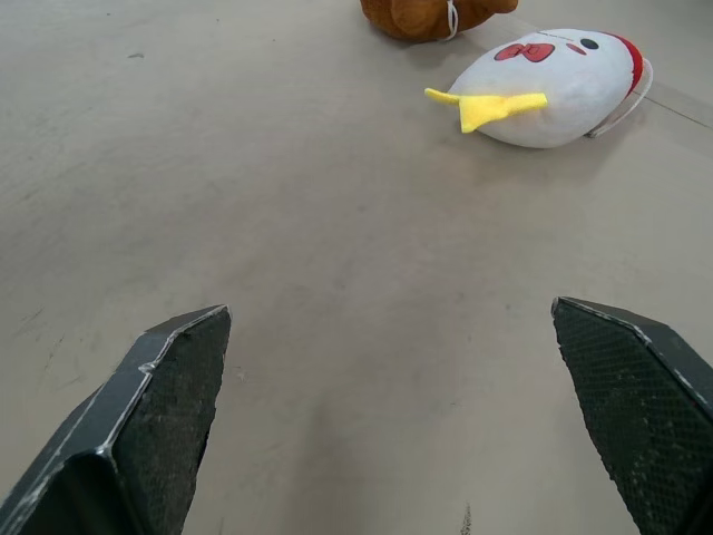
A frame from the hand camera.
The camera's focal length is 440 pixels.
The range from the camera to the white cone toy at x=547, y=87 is 19.4 centimetres.
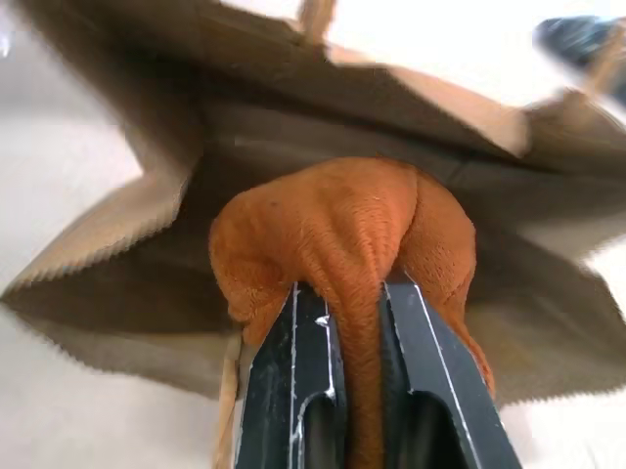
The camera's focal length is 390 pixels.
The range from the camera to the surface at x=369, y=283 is 7.5 centimetres.
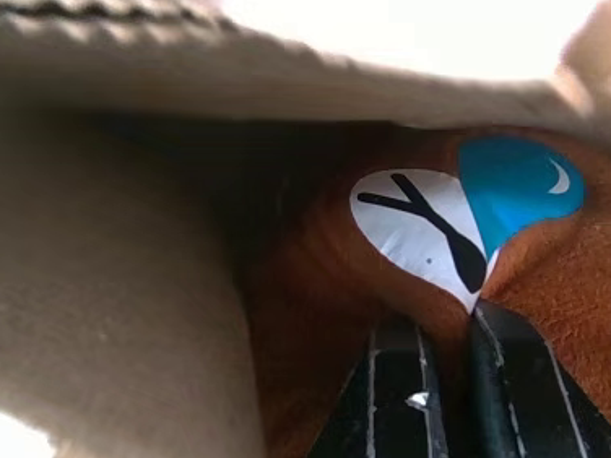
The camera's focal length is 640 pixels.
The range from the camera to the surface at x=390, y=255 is 9.1 centimetres.
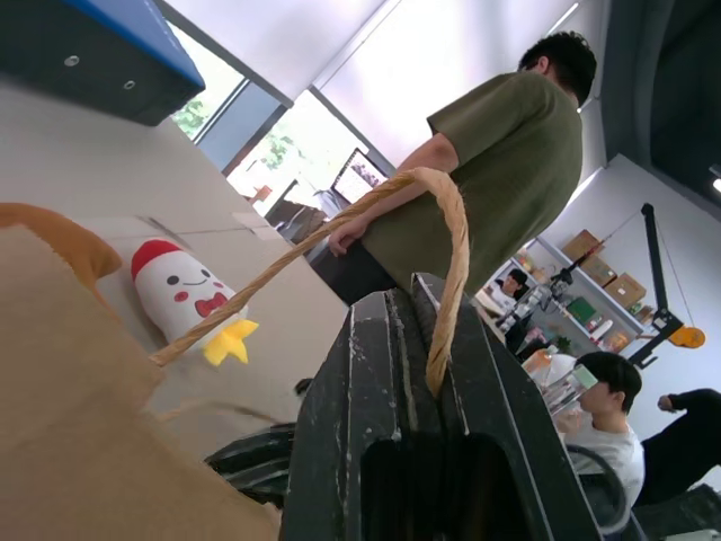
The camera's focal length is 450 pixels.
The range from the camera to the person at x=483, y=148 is 100.9 centimetres.
